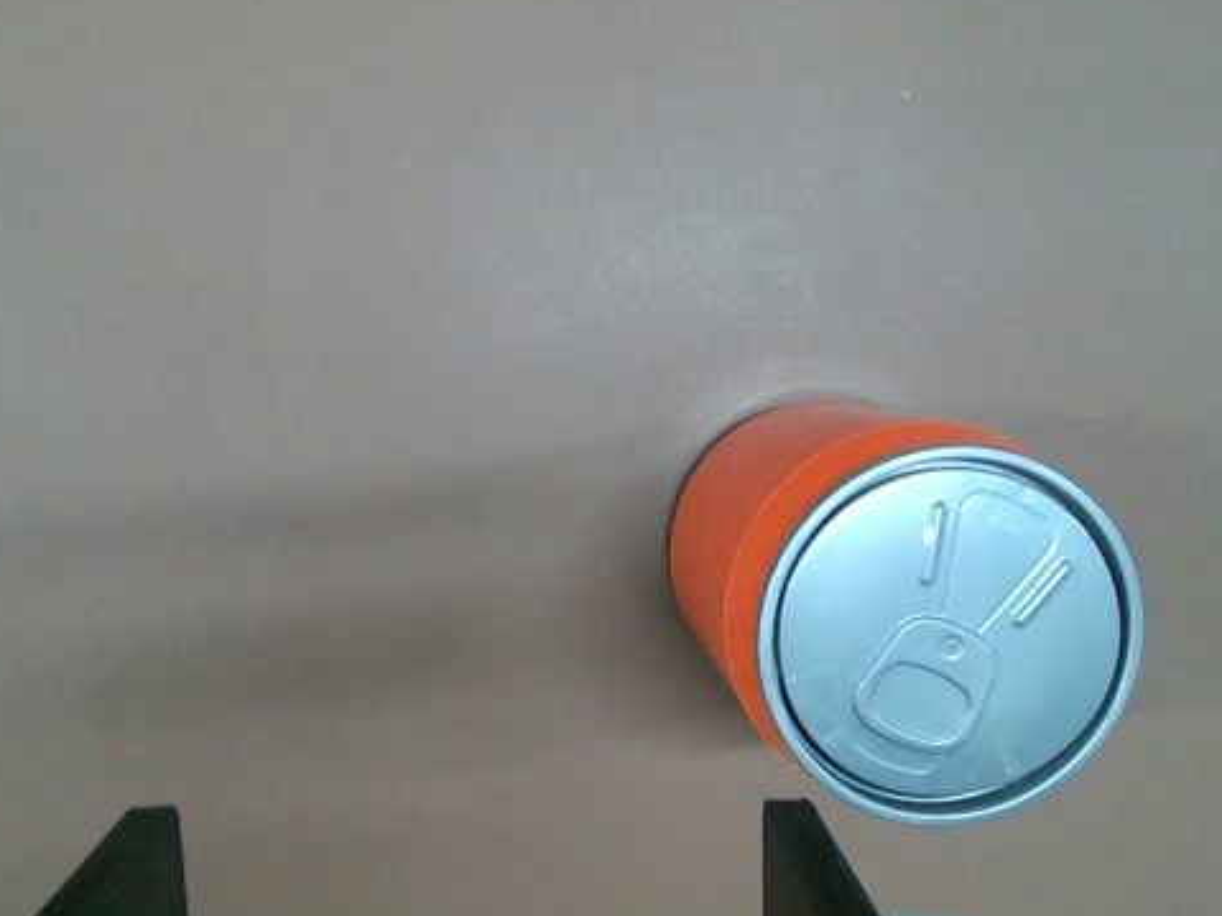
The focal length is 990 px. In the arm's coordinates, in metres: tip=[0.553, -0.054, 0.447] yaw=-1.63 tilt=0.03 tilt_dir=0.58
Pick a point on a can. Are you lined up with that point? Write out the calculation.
Can: pixel (909, 595)
Where the gripper would land: (528, 487)
Error right in the picture ≈ 0.165 m
Error up in the picture ≈ -0.023 m
Picture right, in the arm's axes = (cos(yaw), sin(yaw)) = (cos(-1.63), sin(-1.63)) = (-0.059, -0.998)
Picture up, in the arm's axes = (-sin(yaw), cos(yaw)) = (0.998, -0.059)
Move = error right × picture right + error up × picture up = 0.165 × (-0.059, -0.998) + (-0.023) × (0.998, -0.059) = (-0.033, -0.163) m
New position = tip + move = (0.553, -0.054) + (-0.033, -0.163) = (0.520, -0.217) m
Length of the move = √((-0.033)² + (-0.163)²) = 0.166 m
Lined up (within 0.02 m)? 0.166 ≥ 0.02, so no
